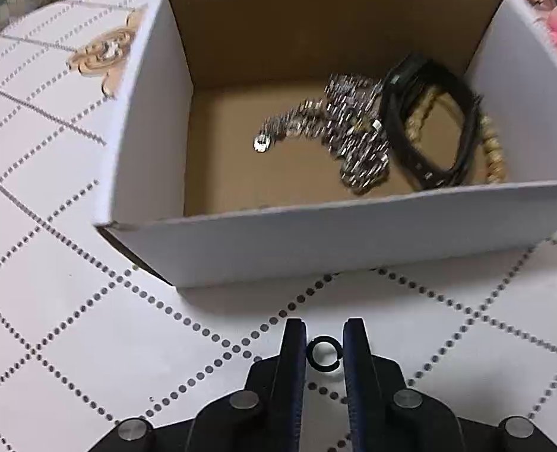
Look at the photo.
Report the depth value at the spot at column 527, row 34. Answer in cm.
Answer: 12.7 centimeters
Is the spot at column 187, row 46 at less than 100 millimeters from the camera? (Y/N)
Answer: N
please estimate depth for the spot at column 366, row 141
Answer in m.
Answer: 0.171 meters
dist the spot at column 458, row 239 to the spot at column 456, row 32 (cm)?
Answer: 12.0 centimeters
